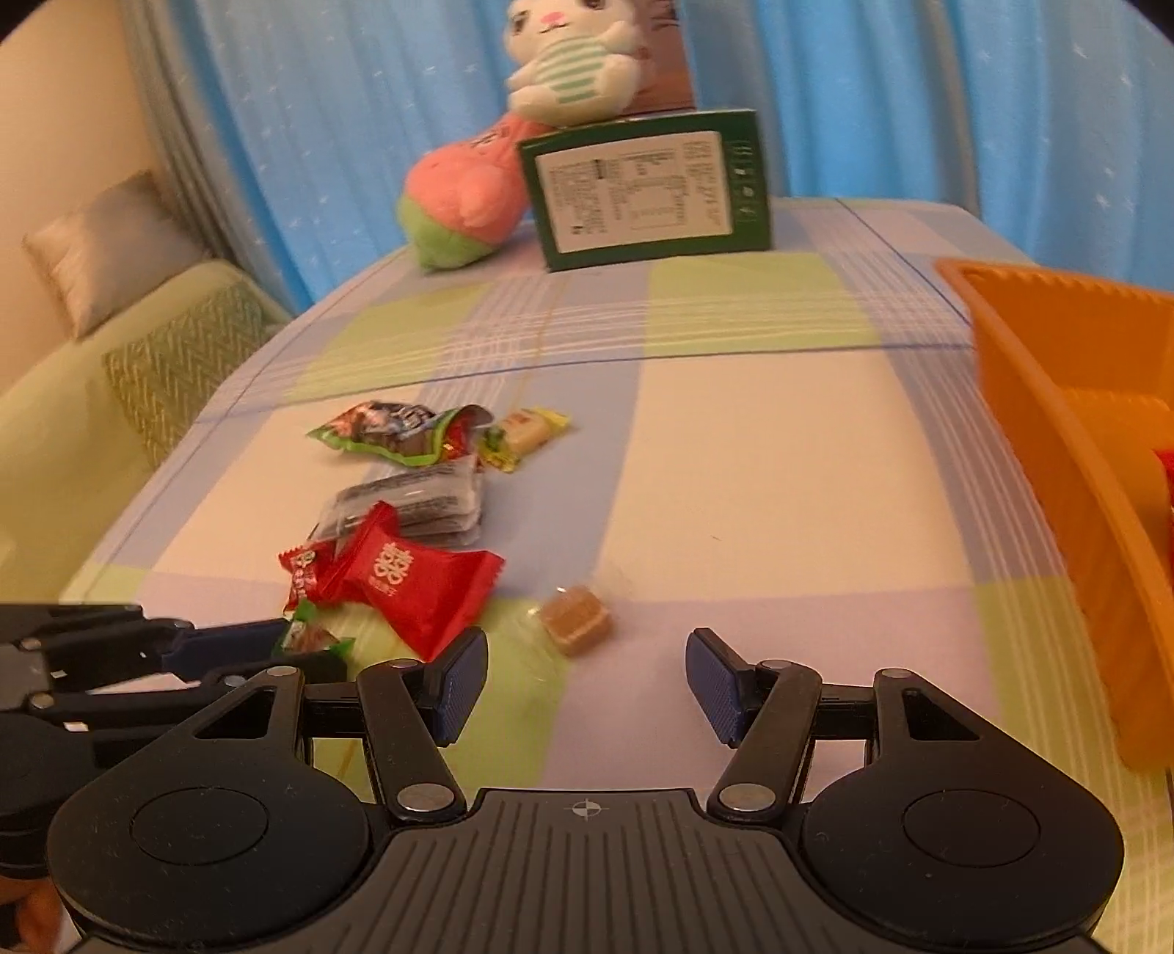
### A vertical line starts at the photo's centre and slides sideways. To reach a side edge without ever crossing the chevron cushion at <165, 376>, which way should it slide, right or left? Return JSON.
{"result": "right"}

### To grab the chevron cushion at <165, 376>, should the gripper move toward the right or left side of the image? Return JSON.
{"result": "left"}

